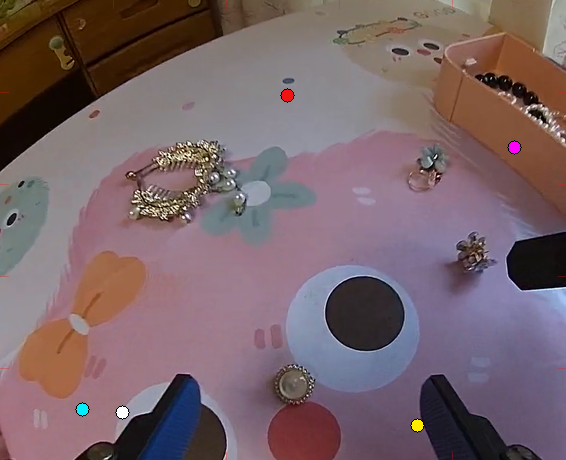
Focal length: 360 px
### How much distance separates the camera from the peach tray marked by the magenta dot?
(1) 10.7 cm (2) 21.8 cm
2

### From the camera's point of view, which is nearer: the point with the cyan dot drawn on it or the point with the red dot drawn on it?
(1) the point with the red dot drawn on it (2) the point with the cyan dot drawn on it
2

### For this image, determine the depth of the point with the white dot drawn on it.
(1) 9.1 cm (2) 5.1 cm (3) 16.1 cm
3

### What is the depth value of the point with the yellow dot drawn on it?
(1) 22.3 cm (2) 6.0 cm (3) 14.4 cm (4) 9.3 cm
3

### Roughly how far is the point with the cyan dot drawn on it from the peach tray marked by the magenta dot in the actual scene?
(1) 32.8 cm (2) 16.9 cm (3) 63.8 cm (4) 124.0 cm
1

